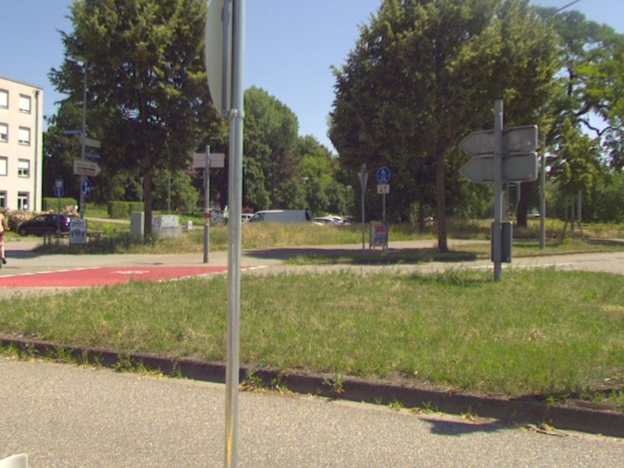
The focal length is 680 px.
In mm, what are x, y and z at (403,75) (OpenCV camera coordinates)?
(3240, -5482, 24236)

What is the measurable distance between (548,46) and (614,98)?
15.6m

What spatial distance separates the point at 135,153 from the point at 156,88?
2.65 m

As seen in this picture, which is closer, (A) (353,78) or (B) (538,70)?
(B) (538,70)

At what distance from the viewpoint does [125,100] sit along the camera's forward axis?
24.8m

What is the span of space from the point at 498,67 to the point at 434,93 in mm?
2198

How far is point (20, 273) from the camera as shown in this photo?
1725cm

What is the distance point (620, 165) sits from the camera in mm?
39188

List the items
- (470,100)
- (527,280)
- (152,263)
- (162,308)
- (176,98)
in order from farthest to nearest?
(176,98), (470,100), (152,263), (527,280), (162,308)

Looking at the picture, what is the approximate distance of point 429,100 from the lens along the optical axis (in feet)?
76.1

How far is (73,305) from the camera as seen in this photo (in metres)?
9.25

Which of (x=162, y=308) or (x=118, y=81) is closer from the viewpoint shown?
(x=162, y=308)

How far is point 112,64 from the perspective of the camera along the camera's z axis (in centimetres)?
2302

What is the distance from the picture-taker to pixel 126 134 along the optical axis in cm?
2568

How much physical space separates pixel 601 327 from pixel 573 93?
36.6 metres

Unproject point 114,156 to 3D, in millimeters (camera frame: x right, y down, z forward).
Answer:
(-7899, -3024, 26341)

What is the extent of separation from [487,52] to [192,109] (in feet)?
35.9

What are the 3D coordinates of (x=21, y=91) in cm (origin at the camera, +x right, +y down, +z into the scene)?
(-2489, -1178, 5535)

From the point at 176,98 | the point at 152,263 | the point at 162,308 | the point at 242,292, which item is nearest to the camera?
the point at 162,308

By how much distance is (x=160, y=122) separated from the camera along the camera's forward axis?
1038 inches

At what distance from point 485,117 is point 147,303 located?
17.1 metres

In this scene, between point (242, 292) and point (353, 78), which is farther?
point (353, 78)

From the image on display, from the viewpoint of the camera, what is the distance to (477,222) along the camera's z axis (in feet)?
152
